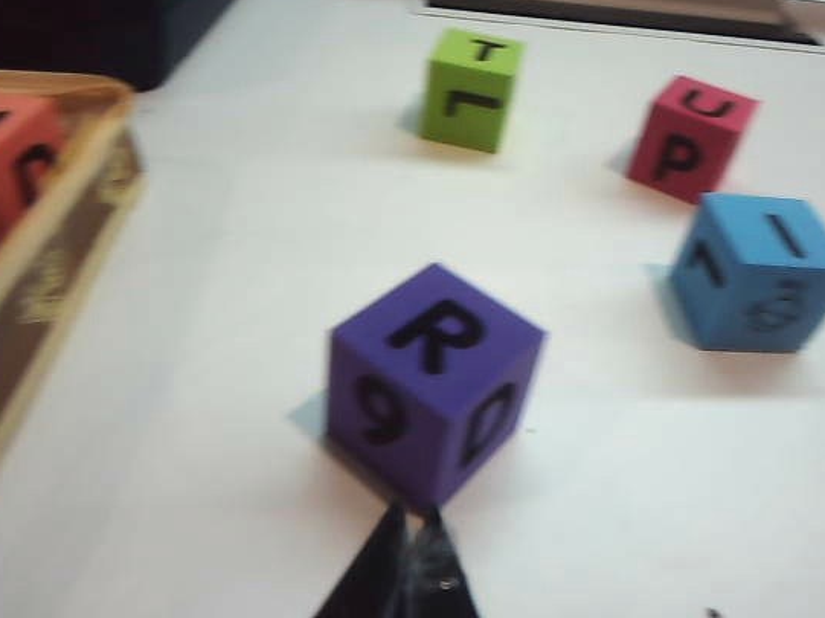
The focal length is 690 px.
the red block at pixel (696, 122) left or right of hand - Right.
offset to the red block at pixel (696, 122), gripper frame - Right: 12.3 cm, down: 4.0 cm and forward: 29.8 cm.
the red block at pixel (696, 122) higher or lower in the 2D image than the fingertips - Higher.
